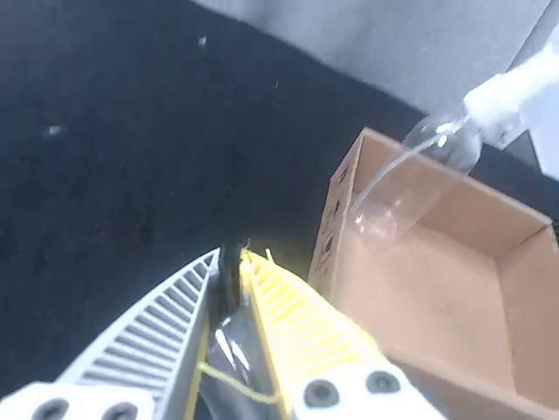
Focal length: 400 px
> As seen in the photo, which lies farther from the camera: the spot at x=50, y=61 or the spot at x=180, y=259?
The spot at x=50, y=61.
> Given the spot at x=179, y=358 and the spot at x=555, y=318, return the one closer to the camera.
The spot at x=179, y=358.
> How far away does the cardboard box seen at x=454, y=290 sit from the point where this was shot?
About 29.4 centimetres.
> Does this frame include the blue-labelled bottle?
No.
